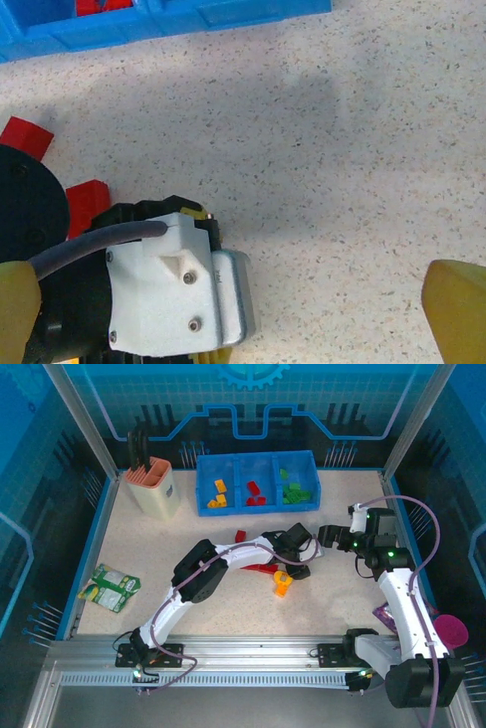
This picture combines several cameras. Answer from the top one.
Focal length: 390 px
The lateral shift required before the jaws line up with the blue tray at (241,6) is 0.5 in to the right.
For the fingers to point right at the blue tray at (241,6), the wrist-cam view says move up.
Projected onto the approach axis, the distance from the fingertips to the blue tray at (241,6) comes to 10.6 in.
